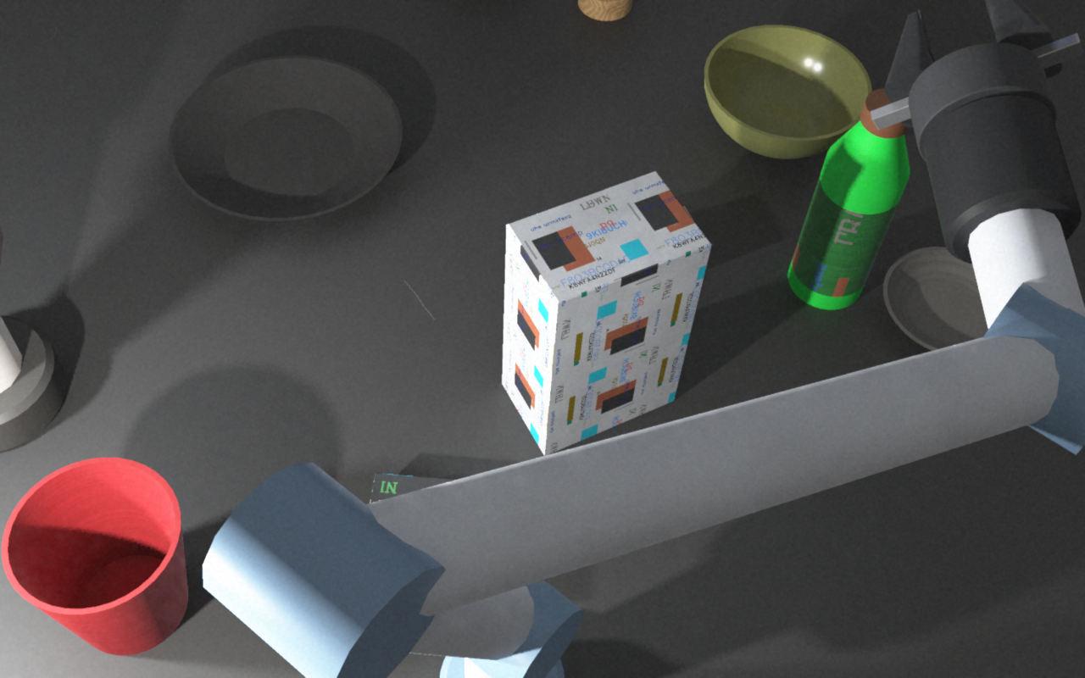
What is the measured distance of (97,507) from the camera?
2.246 ft

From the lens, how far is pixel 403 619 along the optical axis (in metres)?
0.372

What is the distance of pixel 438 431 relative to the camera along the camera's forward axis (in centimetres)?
78.6

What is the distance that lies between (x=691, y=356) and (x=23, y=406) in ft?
1.412

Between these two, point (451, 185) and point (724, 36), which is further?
point (724, 36)

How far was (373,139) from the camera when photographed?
0.921 m

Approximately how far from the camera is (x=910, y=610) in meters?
0.728

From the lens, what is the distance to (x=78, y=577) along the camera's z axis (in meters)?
0.701

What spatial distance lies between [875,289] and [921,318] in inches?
1.55

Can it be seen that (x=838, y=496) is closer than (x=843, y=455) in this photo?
No

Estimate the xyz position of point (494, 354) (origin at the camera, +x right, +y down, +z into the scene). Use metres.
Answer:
(-0.033, 0.011, 0.824)

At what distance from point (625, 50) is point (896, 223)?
0.268 meters

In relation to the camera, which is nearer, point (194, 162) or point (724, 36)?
point (194, 162)

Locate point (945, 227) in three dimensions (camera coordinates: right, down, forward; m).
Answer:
(0.186, -0.051, 0.560)

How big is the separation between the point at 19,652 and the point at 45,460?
0.126 metres

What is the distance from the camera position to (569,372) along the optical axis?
71.0 centimetres

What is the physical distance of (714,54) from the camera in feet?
3.073
